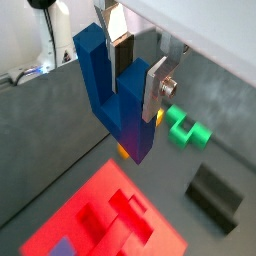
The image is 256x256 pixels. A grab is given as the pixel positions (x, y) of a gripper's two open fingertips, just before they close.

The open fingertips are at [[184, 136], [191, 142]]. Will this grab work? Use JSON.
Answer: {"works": true}

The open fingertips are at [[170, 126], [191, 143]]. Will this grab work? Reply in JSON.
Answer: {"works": true}

